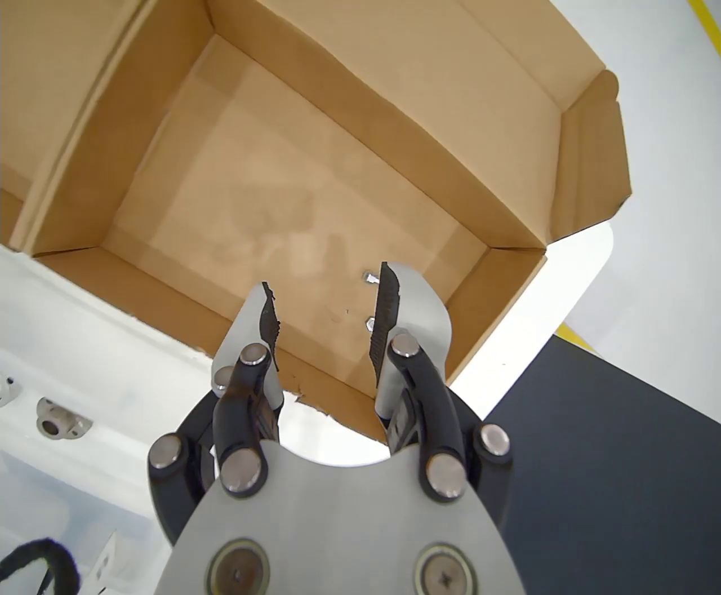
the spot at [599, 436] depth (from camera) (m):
0.617
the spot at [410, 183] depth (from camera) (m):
0.246
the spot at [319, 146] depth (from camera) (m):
0.232
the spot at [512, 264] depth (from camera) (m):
0.230
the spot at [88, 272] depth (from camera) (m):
0.194
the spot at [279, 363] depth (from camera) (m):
0.244
